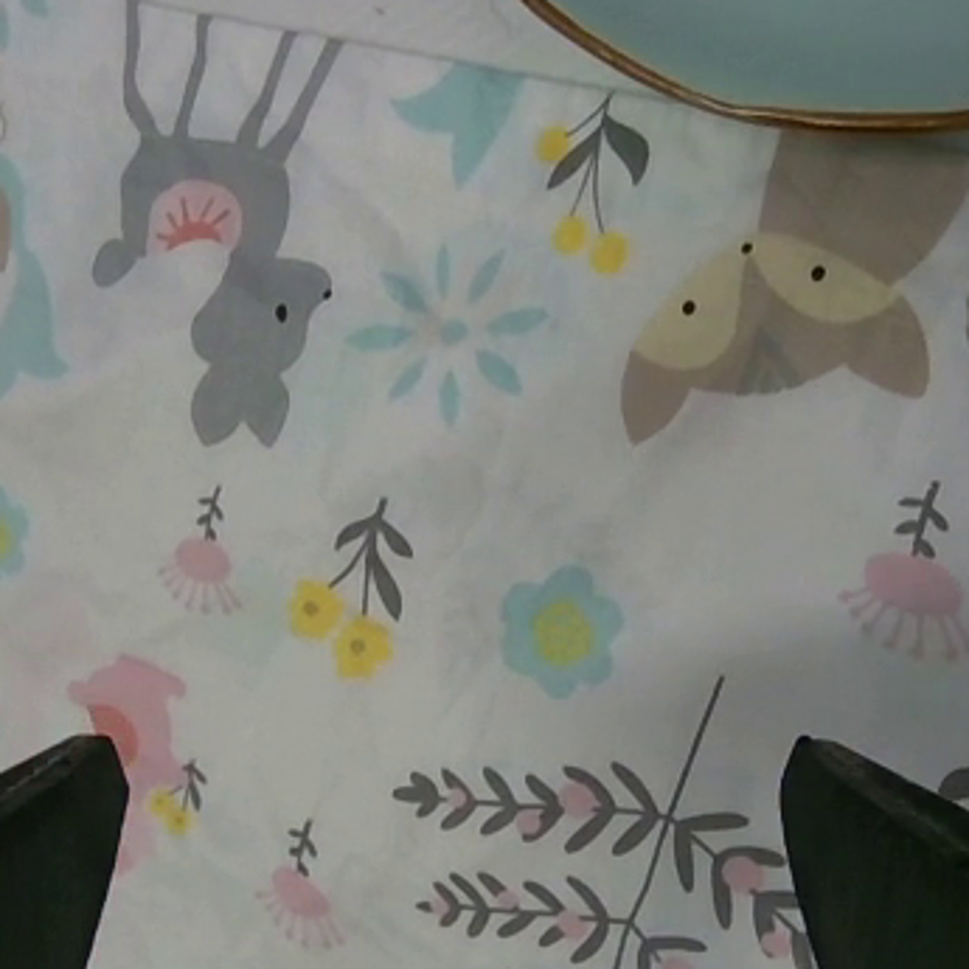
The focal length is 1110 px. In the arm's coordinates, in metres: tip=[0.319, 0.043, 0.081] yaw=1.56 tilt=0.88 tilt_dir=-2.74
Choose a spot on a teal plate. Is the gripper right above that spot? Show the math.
Teal plate: pixel (832, 32)
Going straight down, the gripper lands at: (624, 685)
Offset right in the picture ≈ 0.039 m
Offset up in the picture ≈ 0.116 m
Picture right, in the arm's axes = (cos(yaw), sin(yaw)) = (cos(1.56), sin(1.56)) = (0.011, 1.000)
Picture up, in the arm's axes = (-sin(yaw), cos(yaw)) = (-1.000, 0.011)
Move = offset right × picture right + offset up × picture up = 0.039 × (0.011, 1.000) + 0.116 × (-1.000, 0.011) = (-0.116, 0.040) m
Goal = tip + move = (0.319, 0.043) + (-0.116, 0.040) = (0.203, 0.083) m
Length of the move = √((-0.116)² + 0.040²) = 0.123 m
Lined up (within 0.02 m)? 0.123 ≥ 0.02, so no
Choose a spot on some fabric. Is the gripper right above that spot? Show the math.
Fabric: pixel (445, 453)
Going straight down, the gripper lands at: (624, 685)
Offset right in the picture ≈ -0.039 m
Offset up in the picture ≈ 0.047 m
Picture right, in the arm's axes = (cos(yaw), sin(yaw)) = (cos(1.56), sin(1.56)) = (0.011, 1.000)
Picture up, in the arm's axes = (-sin(yaw), cos(yaw)) = (-1.000, 0.011)
Move = offset right × picture right + offset up × picture up = -0.039 × (0.011, 1.000) + 0.047 × (-1.000, 0.011) = (-0.047, -0.038) m
Goal = tip + move = (0.319, 0.043) + (-0.047, -0.038) = (0.272, 0.005) m
Length of the move = √((-0.047)² + (-0.038)²) = 0.060 m
Lined up (within 0.02 m)? 0.060 ≥ 0.02, so no
